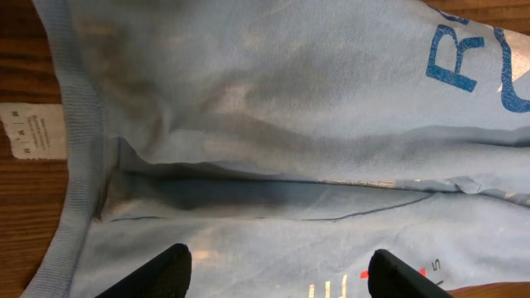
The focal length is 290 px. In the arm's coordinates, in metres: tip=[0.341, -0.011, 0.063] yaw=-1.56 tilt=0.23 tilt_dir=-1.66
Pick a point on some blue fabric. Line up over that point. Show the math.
Blue fabric: pixel (290, 132)
Spot straight below the gripper: (254, 170)
Gap right in the picture ≈ 0.018 m
Gap up in the picture ≈ 0.020 m
Picture right, in the arm's axes = (cos(yaw), sin(yaw)) = (cos(-1.56), sin(-1.56)) = (0.011, -1.000)
Picture up, in the arm's axes = (-sin(yaw), cos(yaw)) = (1.000, 0.011)
Move = gap right × picture right + gap up × picture up = 0.018 × (0.011, -1.000) + 0.020 × (1.000, 0.011) = (0.020, -0.018) m
New position = tip + move = (0.341, -0.011) + (0.020, -0.018) = (0.361, -0.029) m
Distance to move = √(0.020² + (-0.018)²) = 0.027 m
Lined up before moving (within 0.02 m)? 0.027 ≥ 0.02, so no
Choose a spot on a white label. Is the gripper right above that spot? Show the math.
White label: pixel (32, 130)
Spot straight below the gripper: (254, 170)
Gap right in the picture ≈ -0.098 m
Gap up in the picture ≈ 0.025 m
Picture right, in the arm's axes = (cos(yaw), sin(yaw)) = (cos(-1.56), sin(-1.56)) = (0.011, -1.000)
Picture up, in the arm's axes = (-sin(yaw), cos(yaw)) = (1.000, 0.011)
Move = gap right × picture right + gap up × picture up = -0.098 × (0.011, -1.000) + 0.025 × (1.000, 0.011) = (0.024, 0.098) m
New position = tip + move = (0.341, -0.011) + (0.024, 0.098) = (0.365, 0.087) m
Distance to move = √(0.024² + 0.098²) = 0.101 m
Lined up (within 0.02 m)? 0.101 ≥ 0.02, so no
